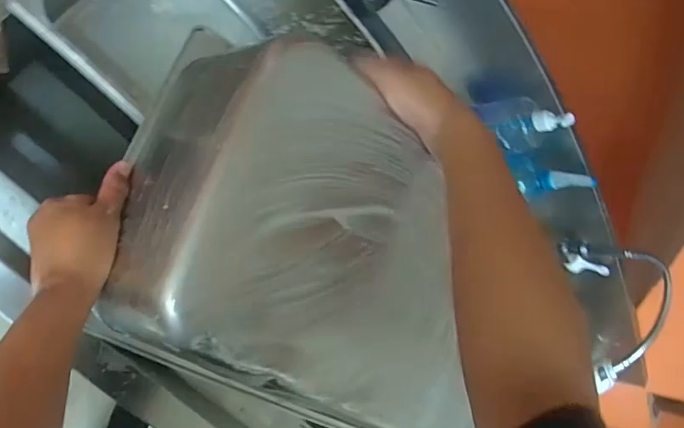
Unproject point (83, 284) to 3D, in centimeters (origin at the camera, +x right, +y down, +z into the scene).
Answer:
(-19.8, 5.1, 36.2)

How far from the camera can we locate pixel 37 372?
0.279 metres

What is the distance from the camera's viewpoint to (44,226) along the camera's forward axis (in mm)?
371

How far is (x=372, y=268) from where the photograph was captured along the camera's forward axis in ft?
1.471

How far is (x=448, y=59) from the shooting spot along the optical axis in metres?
0.766

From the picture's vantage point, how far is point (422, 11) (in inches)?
29.08

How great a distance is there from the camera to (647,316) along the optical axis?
974 millimetres

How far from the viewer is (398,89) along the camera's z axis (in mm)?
445

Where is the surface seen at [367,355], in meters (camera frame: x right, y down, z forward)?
(0.025, 0.123, 0.451)

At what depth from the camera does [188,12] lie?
652 millimetres

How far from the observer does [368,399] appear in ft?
1.502
